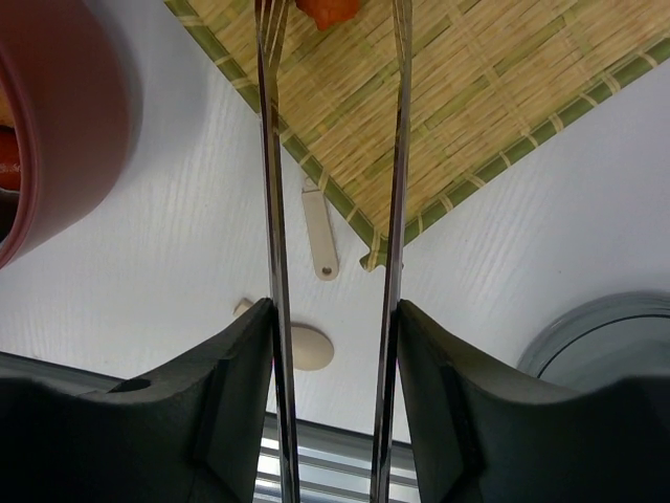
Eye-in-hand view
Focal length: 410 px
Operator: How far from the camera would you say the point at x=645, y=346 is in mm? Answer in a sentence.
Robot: It's roughly 274 millimetres from the lens.
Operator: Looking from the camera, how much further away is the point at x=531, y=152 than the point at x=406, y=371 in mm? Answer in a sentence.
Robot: My estimate is 92 millimetres.
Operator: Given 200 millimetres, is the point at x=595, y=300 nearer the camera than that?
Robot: No.
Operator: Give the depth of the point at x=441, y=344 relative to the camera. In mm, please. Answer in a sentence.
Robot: I'd estimate 100 millimetres.
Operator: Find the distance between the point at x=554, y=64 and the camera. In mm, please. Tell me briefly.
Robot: Depth: 203 millimetres.
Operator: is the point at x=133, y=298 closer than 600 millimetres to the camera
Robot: Yes.
